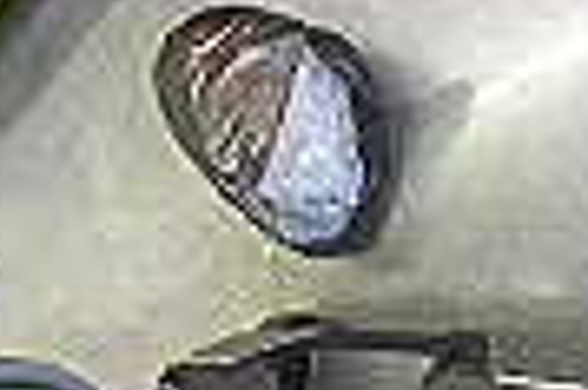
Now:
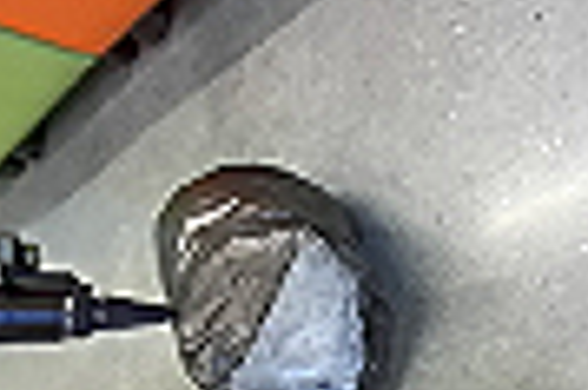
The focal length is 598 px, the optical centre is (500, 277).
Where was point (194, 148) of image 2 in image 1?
[149, 33]
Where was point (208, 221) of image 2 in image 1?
[212, 45]
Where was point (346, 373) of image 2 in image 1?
[349, 188]
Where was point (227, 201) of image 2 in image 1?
[226, 25]
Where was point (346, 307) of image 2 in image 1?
[340, 121]
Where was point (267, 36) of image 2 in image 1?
out of view
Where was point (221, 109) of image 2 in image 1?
out of view
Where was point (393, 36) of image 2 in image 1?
out of view
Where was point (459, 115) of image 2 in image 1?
out of view
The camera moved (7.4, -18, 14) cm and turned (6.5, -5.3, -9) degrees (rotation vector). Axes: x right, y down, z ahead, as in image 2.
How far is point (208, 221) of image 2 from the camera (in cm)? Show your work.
In image 1: (212, 45)
Lens distortion: small
Without the rotation = (212, 45) rotated by (-6.5, 5.3, 9) degrees = (318, 92)
Shift in y = 92 - 221 = -129 px
Pixels from centre = 92 - 277 = -185 px
Depth = (focal length * move down - pixels from centre * move ahead) / shift = (598 * (-18) - (-185) * 14) / (-129) = (-10764 - (-2590)) / (-129) = -8174 / (-129) = 63.4 cm
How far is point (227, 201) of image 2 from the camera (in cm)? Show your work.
In image 1: (226, 25)
Lens distortion: small
Without the rotation = (226, 25) rotated by (-6.5, 5.3, 9) degrees = (334, 76)
Shift in y = 76 - 201 = -125 px
Pixels from centre = 76 - 277 = -201 px
Depth = (focal length * move down - pixels from centre * move ahead) / shift = (598 * (-18) - (-201) * 14) / (-125) = (-10764 - (-2814)) / (-125) = -7950 / (-125) = 63.6 cm
